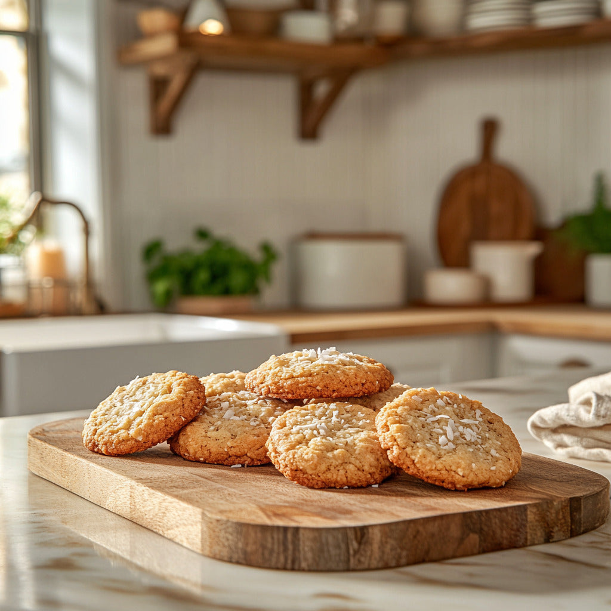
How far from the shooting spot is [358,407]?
776mm

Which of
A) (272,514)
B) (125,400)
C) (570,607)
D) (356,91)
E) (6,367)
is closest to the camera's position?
(570,607)

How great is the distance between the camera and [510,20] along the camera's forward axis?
2.79 m

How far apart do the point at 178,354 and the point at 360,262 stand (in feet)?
3.32

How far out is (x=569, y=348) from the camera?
8.00ft

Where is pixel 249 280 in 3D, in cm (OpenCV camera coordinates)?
(-17, -7, 288)

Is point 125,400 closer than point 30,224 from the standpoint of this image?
Yes

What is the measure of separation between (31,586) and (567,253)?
2723 millimetres

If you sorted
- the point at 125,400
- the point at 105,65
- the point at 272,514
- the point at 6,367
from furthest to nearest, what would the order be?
1. the point at 105,65
2. the point at 6,367
3. the point at 125,400
4. the point at 272,514

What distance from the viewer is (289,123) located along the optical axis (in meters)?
3.26

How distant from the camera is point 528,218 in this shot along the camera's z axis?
3088 millimetres

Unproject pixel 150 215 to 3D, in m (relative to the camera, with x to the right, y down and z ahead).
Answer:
(-0.49, -0.28, 3.01)

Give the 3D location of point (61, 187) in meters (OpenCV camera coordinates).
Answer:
(-0.76, -0.36, 2.95)

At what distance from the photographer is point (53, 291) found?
2.76m

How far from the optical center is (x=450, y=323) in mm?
2561

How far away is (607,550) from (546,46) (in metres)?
2.54

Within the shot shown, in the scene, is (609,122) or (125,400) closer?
(125,400)

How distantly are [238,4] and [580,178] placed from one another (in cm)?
122

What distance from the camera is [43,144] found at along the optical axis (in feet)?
9.77

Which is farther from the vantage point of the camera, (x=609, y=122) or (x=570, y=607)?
(x=609, y=122)

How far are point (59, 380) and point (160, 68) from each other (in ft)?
3.95

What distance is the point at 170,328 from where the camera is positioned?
9.16 feet

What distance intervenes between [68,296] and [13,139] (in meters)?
0.54
